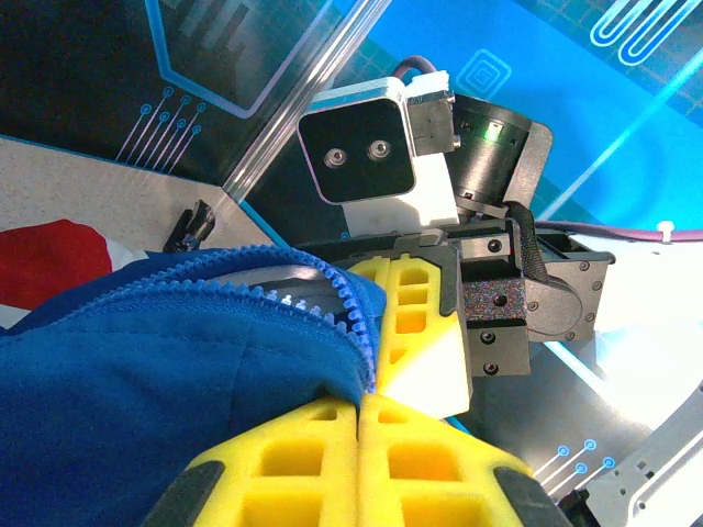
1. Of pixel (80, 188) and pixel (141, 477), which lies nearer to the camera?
pixel (141, 477)
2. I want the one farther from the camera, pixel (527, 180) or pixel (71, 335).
pixel (527, 180)
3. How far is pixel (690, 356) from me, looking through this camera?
roughly 649 millimeters
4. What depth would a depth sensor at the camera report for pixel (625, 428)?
roughly 686 millimeters
